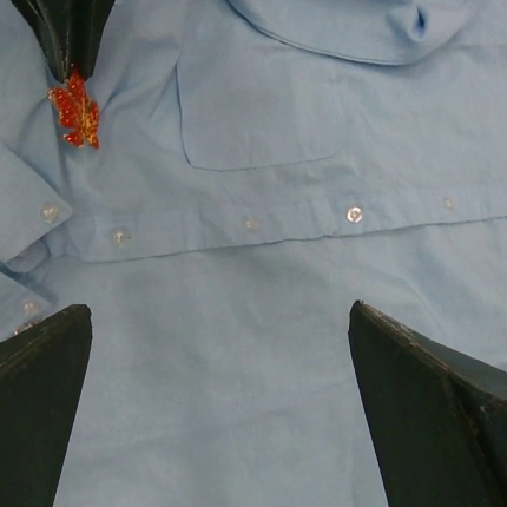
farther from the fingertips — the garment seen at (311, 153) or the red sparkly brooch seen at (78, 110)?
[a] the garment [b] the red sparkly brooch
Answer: a
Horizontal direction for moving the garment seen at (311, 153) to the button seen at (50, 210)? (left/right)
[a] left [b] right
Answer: a
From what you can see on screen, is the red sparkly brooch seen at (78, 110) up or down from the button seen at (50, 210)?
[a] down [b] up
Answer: b
